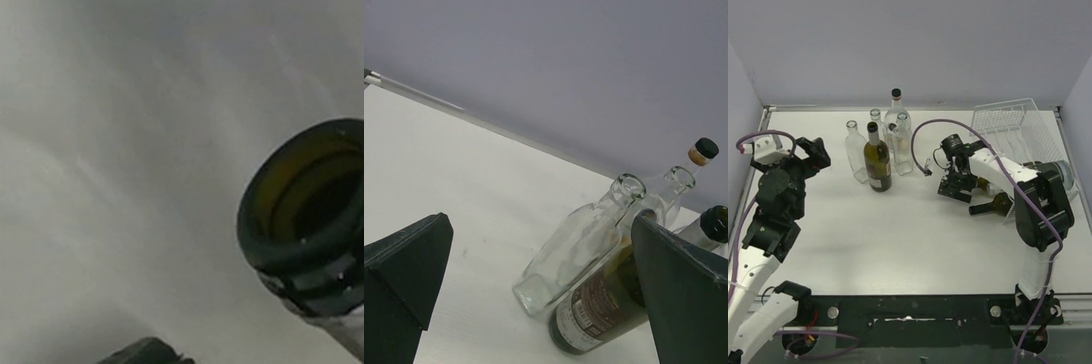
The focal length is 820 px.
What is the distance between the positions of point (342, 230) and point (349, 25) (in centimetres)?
4.9

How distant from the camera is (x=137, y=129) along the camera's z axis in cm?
15.5

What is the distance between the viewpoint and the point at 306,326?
19.5 cm

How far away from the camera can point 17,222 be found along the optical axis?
167 millimetres

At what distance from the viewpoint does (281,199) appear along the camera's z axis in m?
0.121

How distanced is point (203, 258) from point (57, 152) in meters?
0.039

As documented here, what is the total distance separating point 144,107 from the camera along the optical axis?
152 mm

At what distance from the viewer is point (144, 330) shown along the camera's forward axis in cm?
19.0

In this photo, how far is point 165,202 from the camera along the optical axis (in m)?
0.167

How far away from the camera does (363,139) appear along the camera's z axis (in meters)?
0.116

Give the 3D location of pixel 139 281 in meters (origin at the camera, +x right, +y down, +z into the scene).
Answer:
(-0.008, 0.021, 0.180)

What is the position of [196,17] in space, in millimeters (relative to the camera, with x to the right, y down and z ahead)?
(3, -27, 141)

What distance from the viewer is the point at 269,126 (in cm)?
15.6

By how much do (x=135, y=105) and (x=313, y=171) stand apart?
0.140 feet

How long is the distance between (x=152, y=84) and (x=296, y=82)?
0.083ft

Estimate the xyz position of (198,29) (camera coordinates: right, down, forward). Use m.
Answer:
(0.004, -0.025, 0.143)
